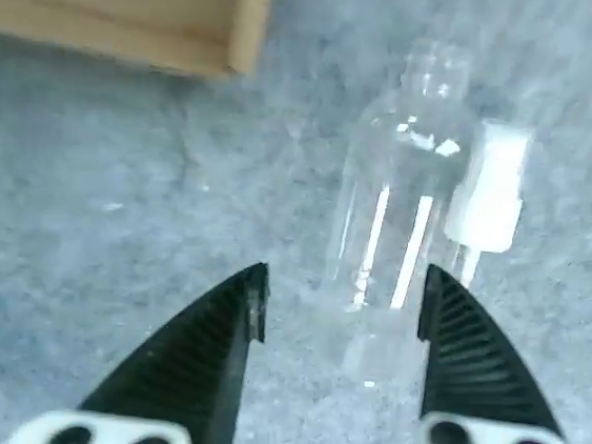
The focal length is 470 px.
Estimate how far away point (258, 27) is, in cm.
11.8
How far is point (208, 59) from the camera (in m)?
0.134
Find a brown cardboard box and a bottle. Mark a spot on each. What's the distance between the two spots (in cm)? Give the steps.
Brown cardboard box: pixel (176, 4), depth ≈ 15.4 cm
Bottle: pixel (416, 190), depth ≈ 17.6 cm
Offset in the image plane ≈ 10.2 cm
Depth offset = 17.6 − 15.4 = 2.2 cm
Straight-line distance = √(offset in the image plane² + depth offset²) = √(10.2² + 2.2²) = 10.4 cm
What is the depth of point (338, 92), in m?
0.164
